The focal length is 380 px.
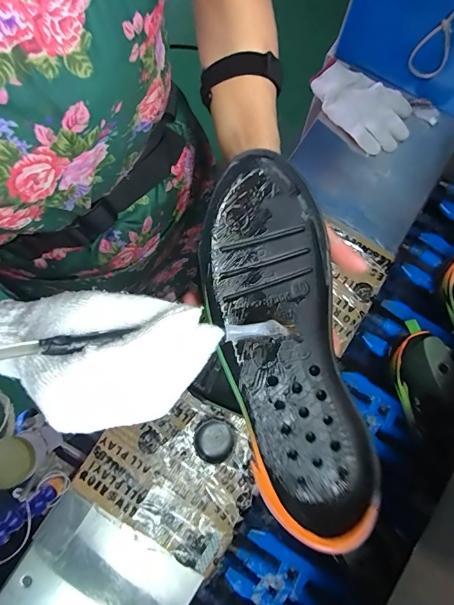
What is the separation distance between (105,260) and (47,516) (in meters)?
0.434

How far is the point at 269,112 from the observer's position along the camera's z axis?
345 mm

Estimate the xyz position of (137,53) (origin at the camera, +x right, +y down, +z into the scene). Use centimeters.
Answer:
(-5.3, -14.6, 21.3)

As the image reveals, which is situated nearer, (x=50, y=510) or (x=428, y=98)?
(x=50, y=510)

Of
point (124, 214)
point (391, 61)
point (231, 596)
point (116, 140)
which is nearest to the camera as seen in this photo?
point (116, 140)

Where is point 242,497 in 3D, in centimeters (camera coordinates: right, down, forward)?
(2.2, 28.5, 58.0)

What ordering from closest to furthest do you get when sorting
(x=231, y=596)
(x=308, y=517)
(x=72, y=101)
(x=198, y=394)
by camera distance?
(x=72, y=101), (x=308, y=517), (x=198, y=394), (x=231, y=596)

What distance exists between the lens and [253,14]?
13.02 inches

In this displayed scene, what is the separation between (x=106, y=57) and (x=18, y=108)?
5.4cm

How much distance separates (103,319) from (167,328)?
4.1 centimetres

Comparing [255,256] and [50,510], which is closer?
[255,256]

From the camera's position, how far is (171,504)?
22.83 inches

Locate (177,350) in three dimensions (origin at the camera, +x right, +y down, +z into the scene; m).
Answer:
(-0.031, 0.029, 0.241)

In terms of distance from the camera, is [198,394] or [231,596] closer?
[198,394]

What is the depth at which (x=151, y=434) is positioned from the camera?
23.33 inches

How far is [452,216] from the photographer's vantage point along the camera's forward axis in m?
0.666

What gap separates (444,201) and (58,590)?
52.97 inches

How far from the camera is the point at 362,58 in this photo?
0.672 m

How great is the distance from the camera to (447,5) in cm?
50.5

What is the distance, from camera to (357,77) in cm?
63.7

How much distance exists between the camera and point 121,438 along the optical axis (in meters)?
0.591

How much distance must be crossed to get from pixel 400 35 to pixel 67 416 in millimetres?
723

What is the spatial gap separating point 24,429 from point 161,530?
29.1 cm
